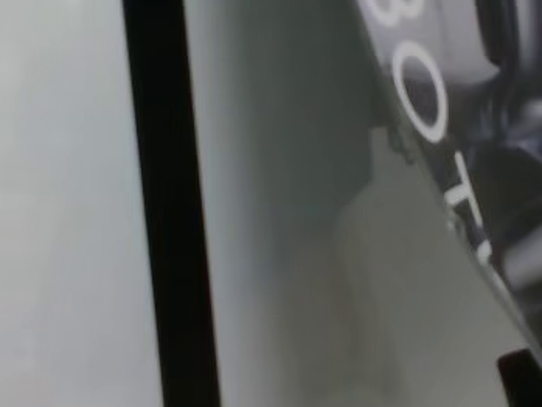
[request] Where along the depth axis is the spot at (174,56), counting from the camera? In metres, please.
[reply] 0.168 metres
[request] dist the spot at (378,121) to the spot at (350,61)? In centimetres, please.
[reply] 1.9 centimetres
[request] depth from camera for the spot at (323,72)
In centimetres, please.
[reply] 20.5 centimetres
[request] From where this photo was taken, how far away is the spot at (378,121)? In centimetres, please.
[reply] 22.4 centimetres
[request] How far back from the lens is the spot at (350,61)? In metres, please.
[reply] 0.213 metres
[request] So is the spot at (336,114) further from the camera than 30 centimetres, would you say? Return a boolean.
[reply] false
